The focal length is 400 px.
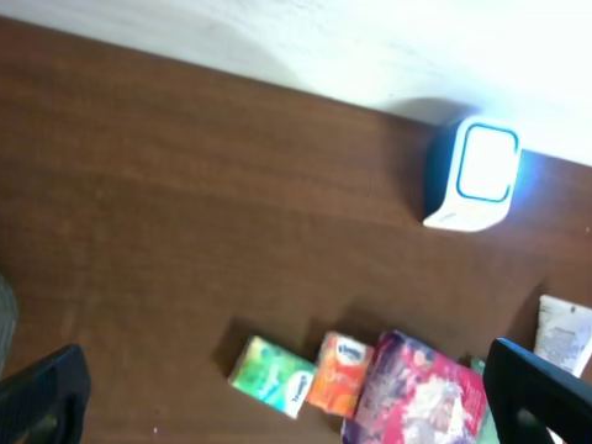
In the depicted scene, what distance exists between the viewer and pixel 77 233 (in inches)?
15.58

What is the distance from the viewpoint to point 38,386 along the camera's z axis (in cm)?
7.8

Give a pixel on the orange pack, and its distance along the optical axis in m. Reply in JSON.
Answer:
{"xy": [338, 371], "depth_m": 0.417}

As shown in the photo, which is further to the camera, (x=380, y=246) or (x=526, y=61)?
(x=380, y=246)

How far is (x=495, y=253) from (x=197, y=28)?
17.95 inches

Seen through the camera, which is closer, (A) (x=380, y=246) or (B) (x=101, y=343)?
(B) (x=101, y=343)

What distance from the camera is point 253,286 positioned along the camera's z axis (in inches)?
17.14

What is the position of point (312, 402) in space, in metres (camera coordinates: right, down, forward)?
(0.017, 0.185, 0.408)

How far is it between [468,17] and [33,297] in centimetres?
48.0

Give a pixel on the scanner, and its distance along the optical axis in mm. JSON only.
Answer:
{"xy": [474, 175], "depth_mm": 459}

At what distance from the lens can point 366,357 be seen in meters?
0.428

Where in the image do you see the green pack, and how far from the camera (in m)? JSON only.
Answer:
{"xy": [274, 373], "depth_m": 0.392}

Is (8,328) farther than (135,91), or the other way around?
(135,91)

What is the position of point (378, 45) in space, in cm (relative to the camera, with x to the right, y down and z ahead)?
(8.4, -18.1, 41.0)

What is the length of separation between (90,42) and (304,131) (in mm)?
259

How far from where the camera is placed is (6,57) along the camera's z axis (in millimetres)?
411

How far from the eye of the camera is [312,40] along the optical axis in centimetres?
41.2

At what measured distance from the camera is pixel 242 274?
0.435 metres

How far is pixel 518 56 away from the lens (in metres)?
0.403
